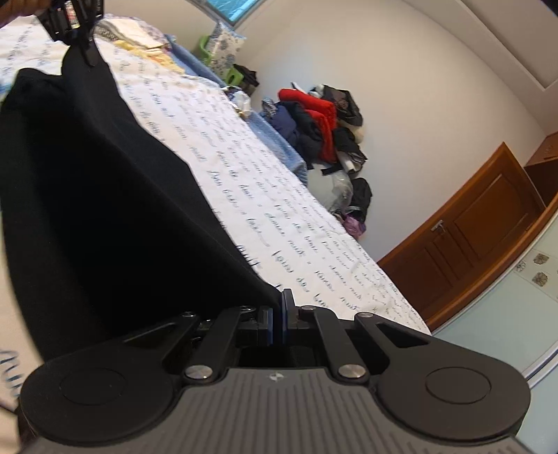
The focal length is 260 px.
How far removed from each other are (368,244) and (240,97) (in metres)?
1.902

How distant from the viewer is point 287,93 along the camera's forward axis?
1.969 meters

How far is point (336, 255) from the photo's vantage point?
476 millimetres

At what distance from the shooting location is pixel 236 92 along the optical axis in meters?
1.004

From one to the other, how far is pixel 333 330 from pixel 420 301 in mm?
2667

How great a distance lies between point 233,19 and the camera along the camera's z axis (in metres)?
2.033

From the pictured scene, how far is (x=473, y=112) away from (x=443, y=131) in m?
0.436

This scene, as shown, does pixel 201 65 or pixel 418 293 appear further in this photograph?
pixel 418 293

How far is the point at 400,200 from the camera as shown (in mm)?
2247

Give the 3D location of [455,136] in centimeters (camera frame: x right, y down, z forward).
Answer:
(173.4, -94.5, 193.3)

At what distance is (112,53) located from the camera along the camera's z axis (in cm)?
35.2

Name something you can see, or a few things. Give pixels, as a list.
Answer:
- pants (104, 209)

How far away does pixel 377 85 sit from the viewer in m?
2.126

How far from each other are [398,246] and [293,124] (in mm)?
1482

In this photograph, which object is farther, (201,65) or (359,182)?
(359,182)

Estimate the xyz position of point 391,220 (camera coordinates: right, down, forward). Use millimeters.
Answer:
(1094, -129, 2310)

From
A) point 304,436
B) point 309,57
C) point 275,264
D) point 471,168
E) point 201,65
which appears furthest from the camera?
point 309,57

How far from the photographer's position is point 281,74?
2471 mm
